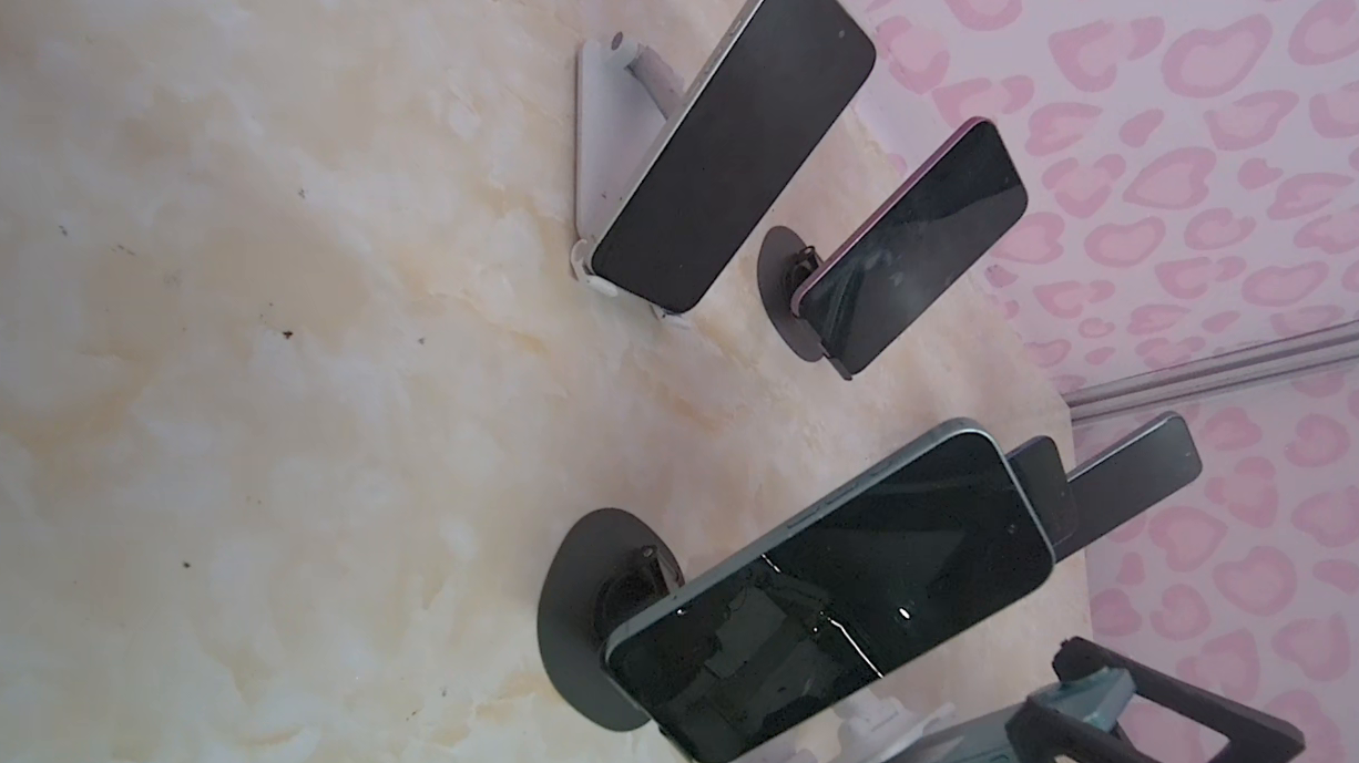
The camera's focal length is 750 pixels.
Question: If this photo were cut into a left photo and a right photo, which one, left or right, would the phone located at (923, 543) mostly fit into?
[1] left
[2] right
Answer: [2] right

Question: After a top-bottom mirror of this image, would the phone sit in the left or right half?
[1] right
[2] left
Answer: [1] right

